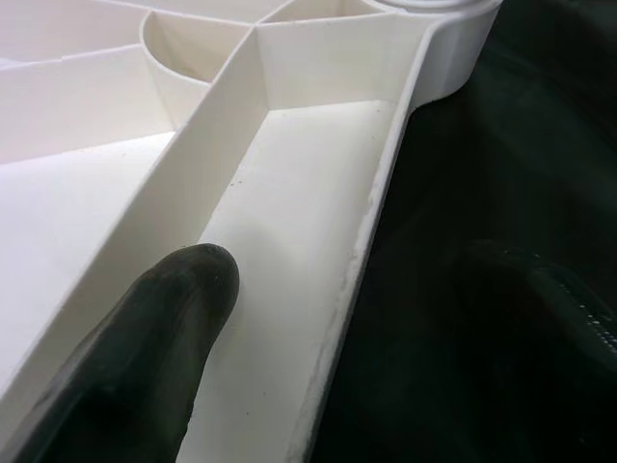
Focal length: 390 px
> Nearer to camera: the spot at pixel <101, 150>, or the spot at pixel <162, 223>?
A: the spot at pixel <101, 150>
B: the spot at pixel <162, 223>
B: the spot at pixel <162, 223>
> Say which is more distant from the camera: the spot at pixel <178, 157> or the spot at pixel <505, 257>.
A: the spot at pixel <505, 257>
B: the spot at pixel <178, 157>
B: the spot at pixel <178, 157>
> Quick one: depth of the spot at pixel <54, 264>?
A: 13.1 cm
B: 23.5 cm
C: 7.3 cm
A: 13.1 cm
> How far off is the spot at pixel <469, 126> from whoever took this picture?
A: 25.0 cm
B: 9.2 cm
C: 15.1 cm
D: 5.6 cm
C: 15.1 cm
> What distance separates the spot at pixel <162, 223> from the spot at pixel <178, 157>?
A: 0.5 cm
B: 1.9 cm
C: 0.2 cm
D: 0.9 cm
B: 1.9 cm
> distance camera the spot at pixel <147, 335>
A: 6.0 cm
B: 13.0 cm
A: 6.0 cm
